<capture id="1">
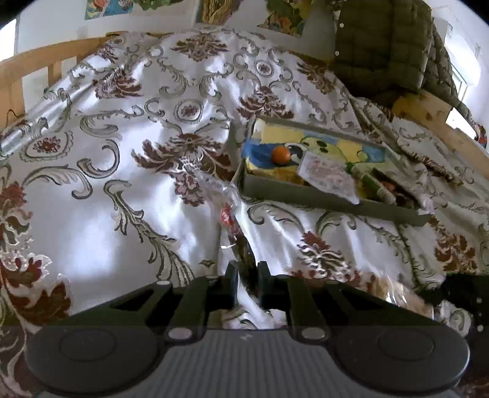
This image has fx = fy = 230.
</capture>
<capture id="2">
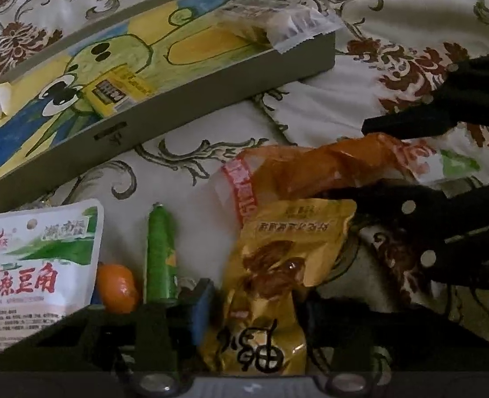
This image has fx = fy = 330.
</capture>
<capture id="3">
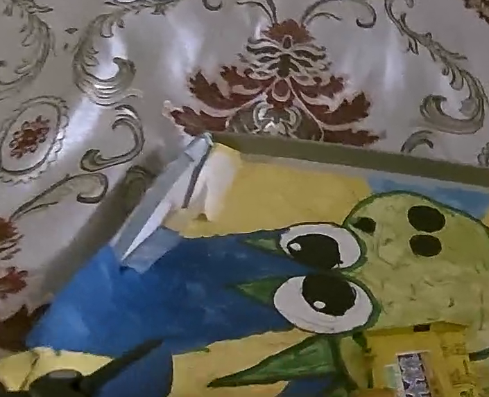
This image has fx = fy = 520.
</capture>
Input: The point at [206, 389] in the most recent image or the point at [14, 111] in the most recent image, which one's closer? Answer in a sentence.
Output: Looking at the point at [14, 111] in the most recent image and the point at [206, 389] in the most recent image, what sits nearer the lens is the point at [206, 389] in the most recent image.
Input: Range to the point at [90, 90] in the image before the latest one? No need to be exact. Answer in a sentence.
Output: The range from the camera to the point at [90, 90] in the image before the latest one is 27 centimeters.
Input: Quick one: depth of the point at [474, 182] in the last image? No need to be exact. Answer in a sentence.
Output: The depth at the point at [474, 182] in the last image is 33 centimeters.
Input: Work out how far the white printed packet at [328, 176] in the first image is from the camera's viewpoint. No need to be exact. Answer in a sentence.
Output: From the lens, the white printed packet at [328, 176] in the first image is about 34 centimeters away.
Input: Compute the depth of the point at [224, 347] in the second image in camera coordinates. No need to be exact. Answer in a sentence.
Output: In camera coordinates, the point at [224, 347] in the second image has a depth of 12 centimeters.
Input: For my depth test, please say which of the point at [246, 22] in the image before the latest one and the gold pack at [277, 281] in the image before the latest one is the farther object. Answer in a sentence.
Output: Of the point at [246, 22] in the image before the latest one and the gold pack at [277, 281] in the image before the latest one, the more remote from the camera is the point at [246, 22] in the image before the latest one.
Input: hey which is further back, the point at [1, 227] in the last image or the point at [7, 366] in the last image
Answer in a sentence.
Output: Checking the point at [1, 227] in the last image against the point at [7, 366] in the last image, the farther from the camera turns out to be the point at [1, 227] in the last image.
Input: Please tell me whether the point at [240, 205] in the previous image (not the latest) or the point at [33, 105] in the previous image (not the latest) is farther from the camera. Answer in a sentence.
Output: Comparing the point at [33, 105] in the previous image (not the latest) and the point at [240, 205] in the previous image (not the latest), the more distant object is the point at [33, 105] in the previous image (not the latest).
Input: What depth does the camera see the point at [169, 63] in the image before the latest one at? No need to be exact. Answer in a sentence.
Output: The point at [169, 63] in the image before the latest one appears at a camera distance of 30 centimeters.
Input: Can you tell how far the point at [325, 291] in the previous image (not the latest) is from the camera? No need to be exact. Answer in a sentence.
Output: The estimated depth of the point at [325, 291] in the previous image (not the latest) from the camera is 16 centimeters.
